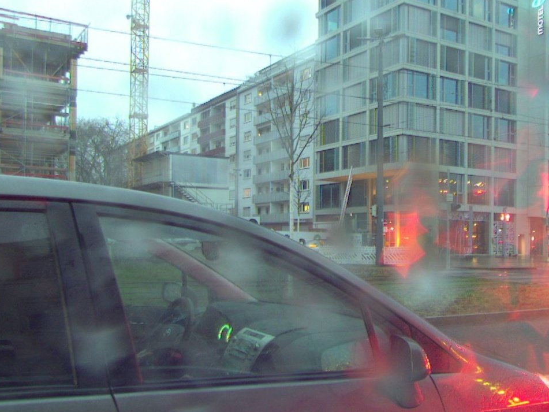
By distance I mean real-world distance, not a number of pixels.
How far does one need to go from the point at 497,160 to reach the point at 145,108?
40.0 meters

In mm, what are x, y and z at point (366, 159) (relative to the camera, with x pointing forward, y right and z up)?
(60047, 9557, 4560)

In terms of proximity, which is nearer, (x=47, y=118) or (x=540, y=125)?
(x=47, y=118)

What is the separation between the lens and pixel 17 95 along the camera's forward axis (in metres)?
45.3

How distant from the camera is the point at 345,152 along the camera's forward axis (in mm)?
63139

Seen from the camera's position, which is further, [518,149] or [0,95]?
[518,149]

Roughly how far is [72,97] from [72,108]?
0.83 meters

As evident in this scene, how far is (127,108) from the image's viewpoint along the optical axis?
217 feet

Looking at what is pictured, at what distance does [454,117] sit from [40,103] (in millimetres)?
40630

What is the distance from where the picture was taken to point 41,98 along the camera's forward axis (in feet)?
152

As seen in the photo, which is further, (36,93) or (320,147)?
(320,147)

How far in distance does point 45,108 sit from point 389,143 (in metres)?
32.4

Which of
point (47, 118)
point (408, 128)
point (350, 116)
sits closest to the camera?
point (47, 118)

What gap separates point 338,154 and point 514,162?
781 inches

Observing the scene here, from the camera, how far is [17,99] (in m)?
40.9

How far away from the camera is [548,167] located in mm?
65174

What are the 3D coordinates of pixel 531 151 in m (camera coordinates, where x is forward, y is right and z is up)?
(65.59, 28.75, 5.77)

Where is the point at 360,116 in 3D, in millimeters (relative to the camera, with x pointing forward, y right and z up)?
(61165, 9068, 9089)

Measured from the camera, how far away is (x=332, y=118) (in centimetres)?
6511

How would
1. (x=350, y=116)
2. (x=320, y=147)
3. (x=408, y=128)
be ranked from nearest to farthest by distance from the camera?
(x=408, y=128), (x=350, y=116), (x=320, y=147)

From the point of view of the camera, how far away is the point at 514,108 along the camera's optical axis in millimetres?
65610

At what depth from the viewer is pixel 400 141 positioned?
185ft

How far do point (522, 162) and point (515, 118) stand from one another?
15.7ft
